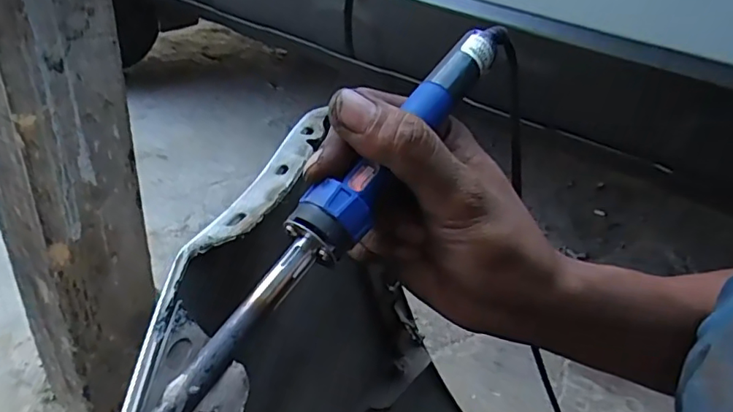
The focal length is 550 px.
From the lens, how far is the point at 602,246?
1.106 m

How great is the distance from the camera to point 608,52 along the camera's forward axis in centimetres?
63.1

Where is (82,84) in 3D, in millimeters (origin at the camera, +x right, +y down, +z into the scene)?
(-222, -95, 427)

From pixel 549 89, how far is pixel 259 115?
30.85 inches

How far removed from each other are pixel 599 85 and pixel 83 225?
0.577 metres

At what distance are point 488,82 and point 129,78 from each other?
4.622ft

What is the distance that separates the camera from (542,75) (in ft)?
2.277

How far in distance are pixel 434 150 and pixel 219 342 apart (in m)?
0.107

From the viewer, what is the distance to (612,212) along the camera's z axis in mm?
1184

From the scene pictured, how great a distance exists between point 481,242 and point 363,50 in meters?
0.701

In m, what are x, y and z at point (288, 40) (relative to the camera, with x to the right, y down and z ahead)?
(-0.141, -0.295, 0.994)

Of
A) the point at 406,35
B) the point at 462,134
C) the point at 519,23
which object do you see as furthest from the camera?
the point at 406,35

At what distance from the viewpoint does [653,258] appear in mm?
1077

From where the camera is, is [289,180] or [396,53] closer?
[289,180]

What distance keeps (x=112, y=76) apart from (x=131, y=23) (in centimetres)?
98.0

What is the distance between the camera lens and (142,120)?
1.279 meters

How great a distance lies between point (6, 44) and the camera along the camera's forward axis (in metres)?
0.369

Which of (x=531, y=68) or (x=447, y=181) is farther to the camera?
(x=531, y=68)

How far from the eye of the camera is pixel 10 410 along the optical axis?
61.0cm

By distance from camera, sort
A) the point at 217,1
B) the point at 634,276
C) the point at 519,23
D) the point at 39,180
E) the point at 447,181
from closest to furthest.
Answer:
1. the point at 447,181
2. the point at 634,276
3. the point at 39,180
4. the point at 519,23
5. the point at 217,1

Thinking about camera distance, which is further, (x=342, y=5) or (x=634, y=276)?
(x=342, y=5)

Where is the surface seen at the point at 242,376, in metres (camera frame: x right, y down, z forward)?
(-0.045, 0.063, 0.197)

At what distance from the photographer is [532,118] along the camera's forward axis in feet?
2.450
